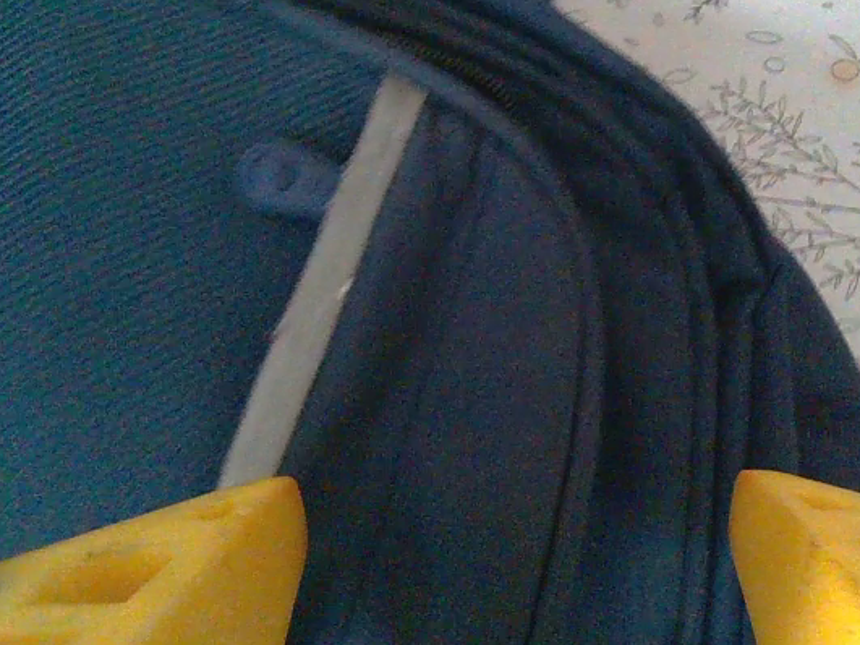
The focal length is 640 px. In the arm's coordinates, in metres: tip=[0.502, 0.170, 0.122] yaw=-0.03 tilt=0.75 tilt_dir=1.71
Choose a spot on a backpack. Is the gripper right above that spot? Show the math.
Backpack: pixel (269, 99)
Where the gripper would land: (570, 481)
Gap right in the picture ≈ -0.051 m
Gap up in the picture ≈ 0.078 m
Picture right, in the arm's axes = (cos(yaw), sin(yaw)) = (cos(-0.03), sin(-0.03)) = (1.000, -0.030)
Picture up, in the arm's axes = (-sin(yaw), cos(yaw)) = (0.030, 1.000)
Move = gap right * picture right + gap up * picture up = -0.051 * (1.000, -0.030) + 0.078 * (0.030, 1.000) = (-0.049, 0.080) m
Target = tip + move = (0.502, 0.170) + (-0.049, 0.080) = (0.453, 0.250) m
Length of the move = sqrt((-0.049)^2 + 0.080^2) = 0.094 m
Lined up (within 0.02 m)? 0.094 >= 0.02, so no
